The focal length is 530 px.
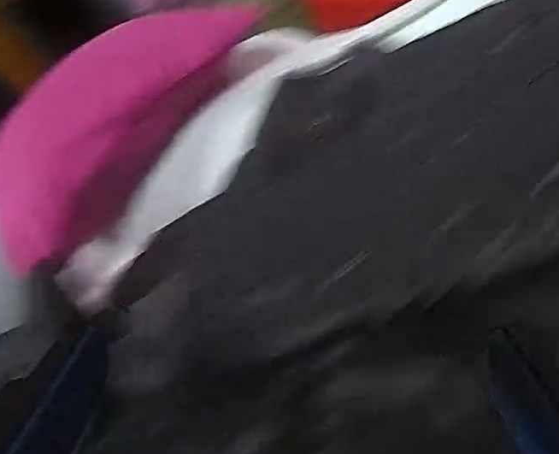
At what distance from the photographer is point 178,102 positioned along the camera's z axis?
0.563m

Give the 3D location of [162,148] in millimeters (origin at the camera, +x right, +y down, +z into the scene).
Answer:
(-136, -89, 599)

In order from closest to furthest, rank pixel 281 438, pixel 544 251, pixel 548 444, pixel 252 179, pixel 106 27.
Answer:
pixel 548 444
pixel 544 251
pixel 281 438
pixel 252 179
pixel 106 27

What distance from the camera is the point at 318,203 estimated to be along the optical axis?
378 millimetres

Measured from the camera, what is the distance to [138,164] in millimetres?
593

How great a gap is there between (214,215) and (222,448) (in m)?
0.250

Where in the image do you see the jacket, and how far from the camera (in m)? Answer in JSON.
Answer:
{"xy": [497, 258], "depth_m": 0.235}

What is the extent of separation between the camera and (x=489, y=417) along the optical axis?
0.614ft

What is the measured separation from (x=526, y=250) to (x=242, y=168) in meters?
0.326

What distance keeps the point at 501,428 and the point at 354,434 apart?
0.230 ft

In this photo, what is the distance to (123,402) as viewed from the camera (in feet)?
1.235

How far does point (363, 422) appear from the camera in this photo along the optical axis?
22.7cm

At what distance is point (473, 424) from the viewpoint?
19.0 cm

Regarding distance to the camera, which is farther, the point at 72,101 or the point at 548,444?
the point at 72,101

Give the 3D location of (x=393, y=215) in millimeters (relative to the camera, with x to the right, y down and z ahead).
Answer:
(69, -6, 314)

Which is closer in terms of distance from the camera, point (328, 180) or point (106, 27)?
point (328, 180)

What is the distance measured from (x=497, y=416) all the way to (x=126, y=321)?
1.155ft

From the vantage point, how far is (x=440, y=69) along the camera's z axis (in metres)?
0.372
